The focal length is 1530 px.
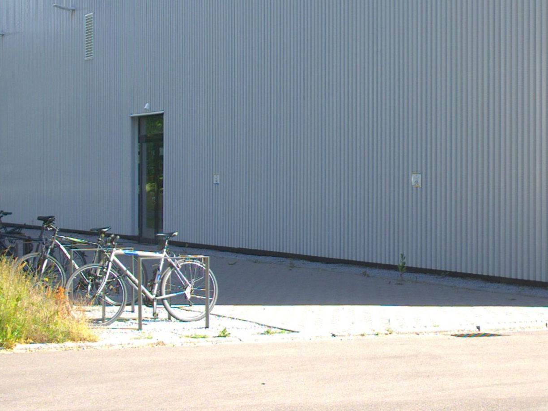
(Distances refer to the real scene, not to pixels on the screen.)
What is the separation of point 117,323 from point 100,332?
173cm

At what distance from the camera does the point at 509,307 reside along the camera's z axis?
18500 millimetres

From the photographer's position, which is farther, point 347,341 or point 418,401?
point 347,341

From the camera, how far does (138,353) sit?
13.9m

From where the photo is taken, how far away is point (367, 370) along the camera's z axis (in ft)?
40.5

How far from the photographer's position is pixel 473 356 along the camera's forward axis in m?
13.5

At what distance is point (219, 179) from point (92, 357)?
1844 cm

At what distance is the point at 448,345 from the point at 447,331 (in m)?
1.37

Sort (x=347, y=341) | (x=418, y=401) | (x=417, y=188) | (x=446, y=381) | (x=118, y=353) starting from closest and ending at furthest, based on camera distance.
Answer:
(x=418, y=401) < (x=446, y=381) < (x=118, y=353) < (x=347, y=341) < (x=417, y=188)

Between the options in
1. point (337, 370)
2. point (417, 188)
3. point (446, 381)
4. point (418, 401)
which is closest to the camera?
point (418, 401)

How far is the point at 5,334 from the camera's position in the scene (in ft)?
46.8

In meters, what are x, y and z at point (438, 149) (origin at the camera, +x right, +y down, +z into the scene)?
(2.51, -0.85, 23.36)

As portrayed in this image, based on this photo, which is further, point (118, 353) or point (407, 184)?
point (407, 184)

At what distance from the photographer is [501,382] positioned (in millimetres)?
11458

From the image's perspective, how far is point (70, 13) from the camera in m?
42.3

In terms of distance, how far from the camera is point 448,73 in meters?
23.1

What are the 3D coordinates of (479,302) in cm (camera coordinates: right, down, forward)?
(260, 122, 1934)

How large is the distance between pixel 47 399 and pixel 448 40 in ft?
45.4

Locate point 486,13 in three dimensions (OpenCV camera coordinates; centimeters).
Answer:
(308, -277, 2207)

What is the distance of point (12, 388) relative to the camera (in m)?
11.1

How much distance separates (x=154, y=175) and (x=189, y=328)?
801 inches

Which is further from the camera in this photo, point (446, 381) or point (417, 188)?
point (417, 188)

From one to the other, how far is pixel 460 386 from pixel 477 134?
37.8 ft
